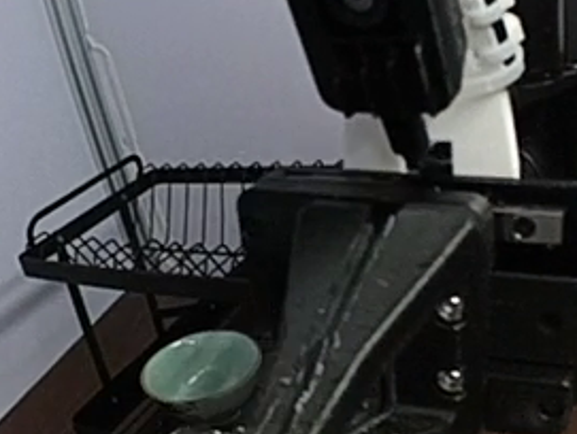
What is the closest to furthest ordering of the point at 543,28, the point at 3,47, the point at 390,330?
1. the point at 390,330
2. the point at 543,28
3. the point at 3,47

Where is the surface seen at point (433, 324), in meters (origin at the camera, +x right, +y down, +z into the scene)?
(0.034, 0.026, 0.169)

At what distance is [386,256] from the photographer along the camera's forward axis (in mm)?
162

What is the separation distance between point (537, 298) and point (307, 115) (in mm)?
692

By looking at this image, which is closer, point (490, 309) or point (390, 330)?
point (390, 330)

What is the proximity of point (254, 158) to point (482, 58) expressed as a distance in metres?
0.754

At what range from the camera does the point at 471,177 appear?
191 millimetres

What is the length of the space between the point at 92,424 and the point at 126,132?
1.462 feet

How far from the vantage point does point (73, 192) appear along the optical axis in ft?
3.031

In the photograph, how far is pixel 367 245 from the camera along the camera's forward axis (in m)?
0.168

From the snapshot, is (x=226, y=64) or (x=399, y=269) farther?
(x=226, y=64)

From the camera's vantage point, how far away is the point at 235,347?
70.6cm

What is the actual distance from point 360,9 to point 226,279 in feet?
1.174

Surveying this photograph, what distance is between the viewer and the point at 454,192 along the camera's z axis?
18.1 cm

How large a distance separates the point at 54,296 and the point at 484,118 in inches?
32.01

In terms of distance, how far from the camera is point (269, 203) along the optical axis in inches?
7.79

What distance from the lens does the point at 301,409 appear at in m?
0.137

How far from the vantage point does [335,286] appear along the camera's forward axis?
0.526 feet

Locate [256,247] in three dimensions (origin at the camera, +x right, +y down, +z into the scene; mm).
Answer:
(-9, 9, 204)

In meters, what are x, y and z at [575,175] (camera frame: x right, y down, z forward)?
(0.116, -0.015, 0.273)

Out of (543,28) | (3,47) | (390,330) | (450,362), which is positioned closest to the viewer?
(390,330)

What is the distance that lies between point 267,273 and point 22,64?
761 millimetres

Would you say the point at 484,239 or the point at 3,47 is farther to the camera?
the point at 3,47
